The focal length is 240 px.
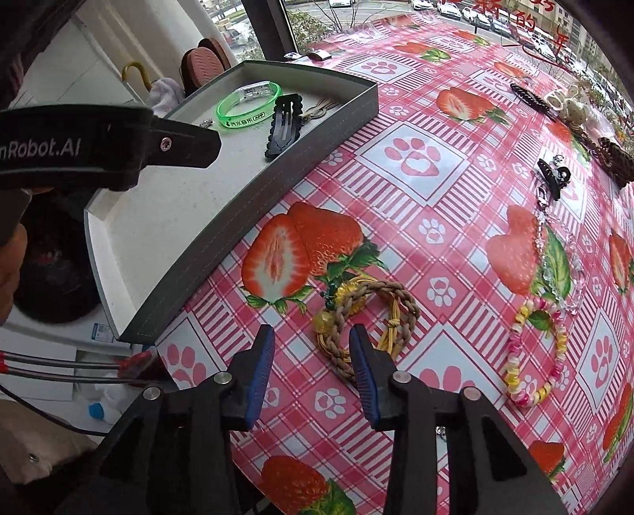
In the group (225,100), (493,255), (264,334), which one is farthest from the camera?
(225,100)

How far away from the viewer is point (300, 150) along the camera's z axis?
6.13 inches

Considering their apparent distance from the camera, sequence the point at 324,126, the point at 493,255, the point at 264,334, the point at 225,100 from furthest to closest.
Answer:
the point at 225,100, the point at 324,126, the point at 493,255, the point at 264,334

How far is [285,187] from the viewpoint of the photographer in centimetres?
17.2

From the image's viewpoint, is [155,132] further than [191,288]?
No

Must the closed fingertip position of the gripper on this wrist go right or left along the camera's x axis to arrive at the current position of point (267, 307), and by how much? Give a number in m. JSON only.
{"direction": "left", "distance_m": 0.029}

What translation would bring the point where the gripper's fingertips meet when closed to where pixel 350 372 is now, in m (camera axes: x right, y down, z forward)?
(0.022, 0.022, 0.002)

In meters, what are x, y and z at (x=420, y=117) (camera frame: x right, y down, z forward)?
(0.105, -0.147, 0.182)

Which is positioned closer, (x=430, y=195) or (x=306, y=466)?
(x=306, y=466)

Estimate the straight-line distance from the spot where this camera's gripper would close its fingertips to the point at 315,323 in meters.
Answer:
0.01

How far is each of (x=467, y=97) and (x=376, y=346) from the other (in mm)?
288

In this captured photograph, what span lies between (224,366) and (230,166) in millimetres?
167

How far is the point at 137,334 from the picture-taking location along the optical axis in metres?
0.14

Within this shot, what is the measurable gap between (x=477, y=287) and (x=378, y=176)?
10.6 cm

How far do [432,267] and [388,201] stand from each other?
5.6 cm

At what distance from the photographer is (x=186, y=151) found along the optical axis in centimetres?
8.0

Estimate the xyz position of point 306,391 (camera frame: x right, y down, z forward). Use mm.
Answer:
(-3, 73, 135)

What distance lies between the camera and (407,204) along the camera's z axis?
15.6 centimetres

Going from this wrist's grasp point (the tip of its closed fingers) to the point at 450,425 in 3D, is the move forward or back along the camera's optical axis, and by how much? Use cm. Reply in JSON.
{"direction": "back", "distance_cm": 6.7}

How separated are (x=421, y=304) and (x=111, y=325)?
215mm

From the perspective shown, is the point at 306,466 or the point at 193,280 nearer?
the point at 306,466

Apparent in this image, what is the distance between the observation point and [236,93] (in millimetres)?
225

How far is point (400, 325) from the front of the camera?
0.436ft

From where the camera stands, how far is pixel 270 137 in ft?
0.63

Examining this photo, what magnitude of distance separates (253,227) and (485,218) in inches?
6.82

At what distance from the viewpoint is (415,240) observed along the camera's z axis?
0.15 metres

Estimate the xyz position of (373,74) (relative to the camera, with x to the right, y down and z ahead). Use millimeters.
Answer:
(76, -239, 219)
